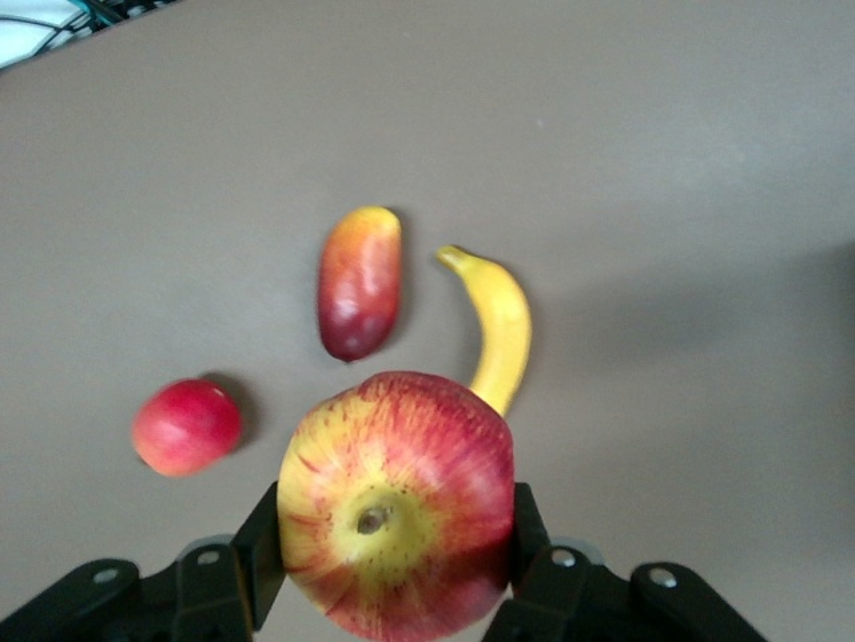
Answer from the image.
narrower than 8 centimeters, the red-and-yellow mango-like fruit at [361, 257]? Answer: Yes
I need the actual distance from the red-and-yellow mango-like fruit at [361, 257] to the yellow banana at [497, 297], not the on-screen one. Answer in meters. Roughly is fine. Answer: About 0.11 meters
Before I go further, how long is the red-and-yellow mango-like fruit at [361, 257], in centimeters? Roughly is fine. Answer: About 11 centimeters
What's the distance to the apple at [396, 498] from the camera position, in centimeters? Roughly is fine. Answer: About 12 centimeters
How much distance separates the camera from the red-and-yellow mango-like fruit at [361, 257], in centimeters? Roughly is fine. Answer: About 38 centimeters
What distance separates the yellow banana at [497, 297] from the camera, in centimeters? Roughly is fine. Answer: About 40 centimeters
